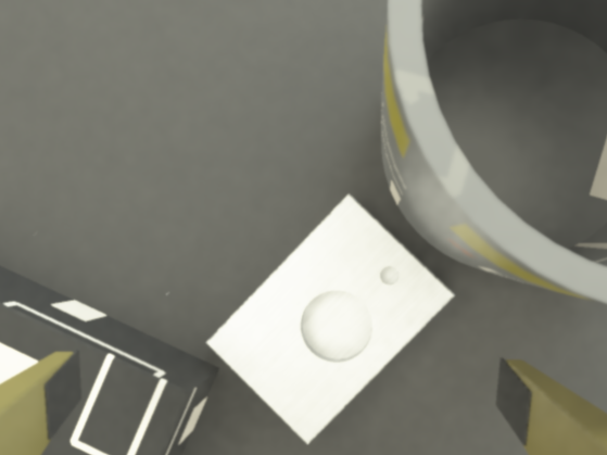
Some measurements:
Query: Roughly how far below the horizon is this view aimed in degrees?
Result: 84
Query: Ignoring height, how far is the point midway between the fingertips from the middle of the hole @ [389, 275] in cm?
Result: 4
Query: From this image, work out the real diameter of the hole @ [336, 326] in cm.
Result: 2
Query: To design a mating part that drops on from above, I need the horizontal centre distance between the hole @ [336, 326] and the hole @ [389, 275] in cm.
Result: 2
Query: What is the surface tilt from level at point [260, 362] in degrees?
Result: 0
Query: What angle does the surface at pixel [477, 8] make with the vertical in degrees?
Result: 1
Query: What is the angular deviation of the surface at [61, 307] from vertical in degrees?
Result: 0
